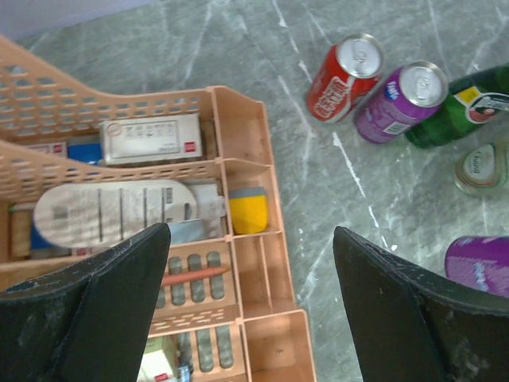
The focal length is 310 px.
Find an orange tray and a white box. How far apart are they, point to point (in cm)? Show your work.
Orange tray: pixel (247, 119), depth ≈ 42.0 cm
White box: pixel (152, 139), depth ≈ 36.8 cm
Gap in the image plane ≈ 11.8 cm
Depth gap = 42.0 - 36.8 = 5.2 cm
Total distance = √(gap in the image plane² + depth gap²) = √(11.8² + 5.2²) = 12.9 cm
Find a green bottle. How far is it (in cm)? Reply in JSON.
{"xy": [469, 107], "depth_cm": 33.7}
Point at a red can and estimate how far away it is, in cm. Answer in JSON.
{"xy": [343, 77], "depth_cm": 33.2}
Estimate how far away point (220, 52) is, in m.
0.441
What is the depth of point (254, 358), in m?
0.372
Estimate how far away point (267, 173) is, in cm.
38.0
